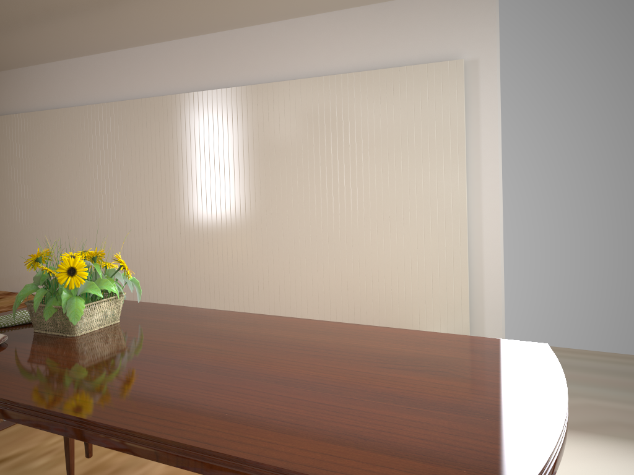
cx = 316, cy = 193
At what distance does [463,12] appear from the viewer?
12.4 ft

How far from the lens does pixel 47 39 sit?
15.8 feet

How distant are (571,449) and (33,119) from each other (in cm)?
566

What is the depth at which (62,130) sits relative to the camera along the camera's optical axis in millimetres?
5571

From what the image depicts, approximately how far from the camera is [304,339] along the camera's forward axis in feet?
4.55

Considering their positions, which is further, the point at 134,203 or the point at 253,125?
the point at 134,203

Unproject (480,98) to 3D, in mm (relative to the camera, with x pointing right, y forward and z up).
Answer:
(1126, 3763, 655)

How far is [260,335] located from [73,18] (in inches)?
146

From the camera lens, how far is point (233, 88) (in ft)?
15.1

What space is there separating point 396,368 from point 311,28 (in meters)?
3.60

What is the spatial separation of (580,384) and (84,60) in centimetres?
511

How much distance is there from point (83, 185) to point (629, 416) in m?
4.91

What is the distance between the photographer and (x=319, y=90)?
4237 mm

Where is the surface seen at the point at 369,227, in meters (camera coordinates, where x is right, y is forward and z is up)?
(0.39, 4.10, -0.25)

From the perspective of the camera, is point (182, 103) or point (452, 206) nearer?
point (452, 206)

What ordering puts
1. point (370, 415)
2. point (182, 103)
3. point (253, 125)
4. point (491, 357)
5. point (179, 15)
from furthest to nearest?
point (182, 103) → point (253, 125) → point (179, 15) → point (491, 357) → point (370, 415)

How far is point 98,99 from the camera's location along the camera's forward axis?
542 cm

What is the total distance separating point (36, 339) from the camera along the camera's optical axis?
1454mm

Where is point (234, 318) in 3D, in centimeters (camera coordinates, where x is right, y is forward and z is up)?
(-24, 162, -37)

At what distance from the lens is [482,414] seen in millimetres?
927

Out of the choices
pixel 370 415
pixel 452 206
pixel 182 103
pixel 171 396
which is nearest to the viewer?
pixel 370 415

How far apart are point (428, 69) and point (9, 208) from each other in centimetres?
480

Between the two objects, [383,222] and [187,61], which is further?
[187,61]
